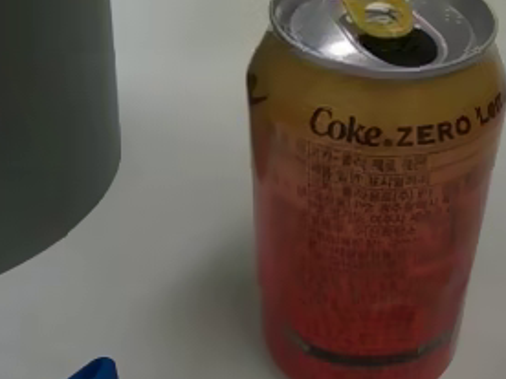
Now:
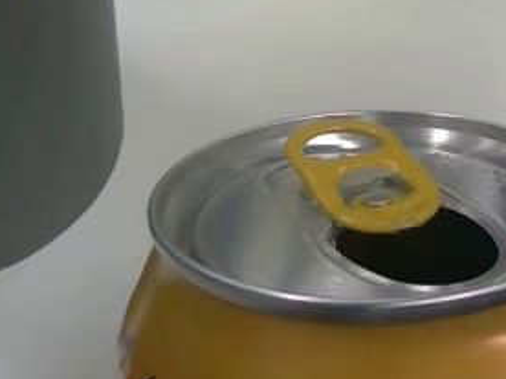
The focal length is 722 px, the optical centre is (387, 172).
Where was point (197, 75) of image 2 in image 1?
[209, 121]
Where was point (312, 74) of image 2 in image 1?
hidden
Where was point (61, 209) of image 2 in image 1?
[24, 216]
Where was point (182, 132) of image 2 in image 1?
[184, 167]
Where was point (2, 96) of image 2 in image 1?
out of view
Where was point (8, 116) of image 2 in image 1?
out of view
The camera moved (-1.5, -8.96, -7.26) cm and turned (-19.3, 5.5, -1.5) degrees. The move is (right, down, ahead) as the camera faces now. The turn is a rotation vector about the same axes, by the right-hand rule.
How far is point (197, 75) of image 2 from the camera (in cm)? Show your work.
Match in image 1: (209, 121)
Lens distortion: small
With the camera's turn undone = (209, 121) rotated by (19.3, -5.5, 1.5) degrees = (118, -152)
Parallax in y = -152 − 75 = -227 px
Pixels from centre = -152 − 172 = -324 px
Depth = (focal length × move down − pixels from centre × move ahead) ÷ parallax = (722 × (-8.96) − (-324) × (-7.26)) ÷ (-227) = (-6469.12 − 2352.24) ÷ (-227) = -8821.36 ÷ (-227) = 38.9 cm
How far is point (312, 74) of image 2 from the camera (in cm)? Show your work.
Match in image 1: hidden, so can't triangulate
Estimated depth ≈ 40.1 cm
